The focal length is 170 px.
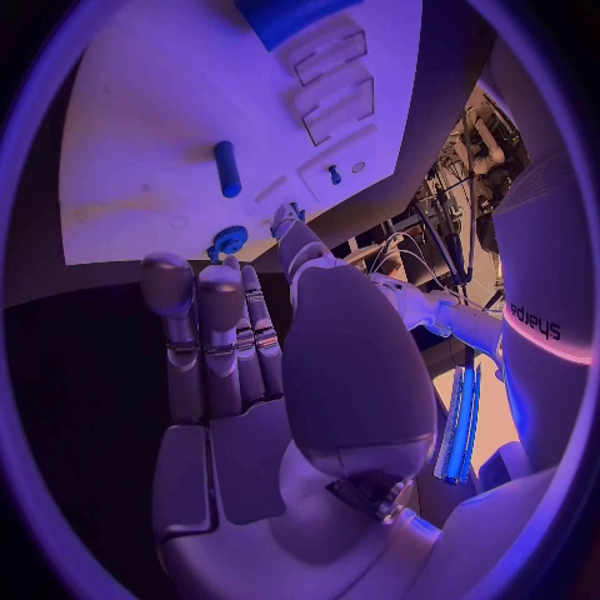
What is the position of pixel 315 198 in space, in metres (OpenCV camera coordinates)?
(0.035, -0.138, 0.266)

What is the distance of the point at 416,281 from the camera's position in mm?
1249

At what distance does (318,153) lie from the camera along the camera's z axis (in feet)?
0.57

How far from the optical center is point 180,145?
93 mm

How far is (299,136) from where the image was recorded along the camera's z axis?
0.14 meters

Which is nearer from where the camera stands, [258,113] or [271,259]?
[258,113]

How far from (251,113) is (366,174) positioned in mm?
222

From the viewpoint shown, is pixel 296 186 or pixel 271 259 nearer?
pixel 296 186

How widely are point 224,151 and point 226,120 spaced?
0.85 inches

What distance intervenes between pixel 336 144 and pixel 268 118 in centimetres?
9.4

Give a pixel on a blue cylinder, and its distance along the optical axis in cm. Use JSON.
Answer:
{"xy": [225, 169], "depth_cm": 10.6}

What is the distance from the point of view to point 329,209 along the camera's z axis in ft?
1.14

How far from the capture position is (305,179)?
8.17 inches

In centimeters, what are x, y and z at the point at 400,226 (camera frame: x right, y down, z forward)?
(86.5, -47.5, 117.2)

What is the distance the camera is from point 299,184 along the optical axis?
0.22m

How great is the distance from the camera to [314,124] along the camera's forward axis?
0.374ft

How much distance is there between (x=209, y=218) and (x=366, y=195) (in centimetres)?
33.0

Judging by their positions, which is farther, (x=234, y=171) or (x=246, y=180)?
(x=246, y=180)
